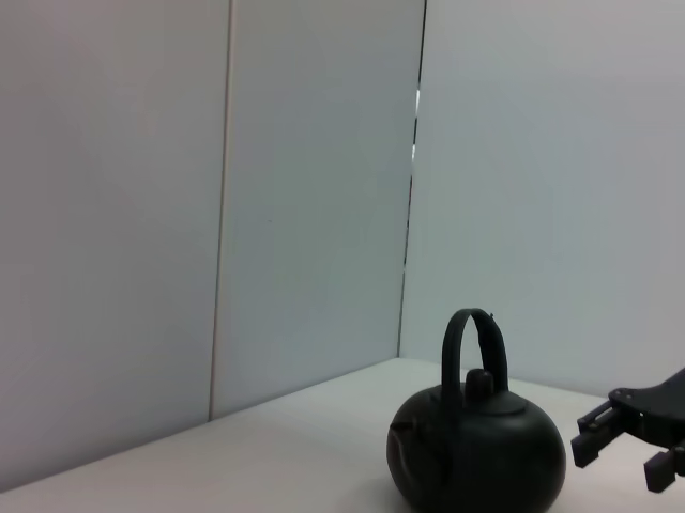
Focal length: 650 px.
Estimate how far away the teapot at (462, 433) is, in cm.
49.1
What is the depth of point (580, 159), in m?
0.859
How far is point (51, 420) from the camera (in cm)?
52.8
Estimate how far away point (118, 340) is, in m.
0.572
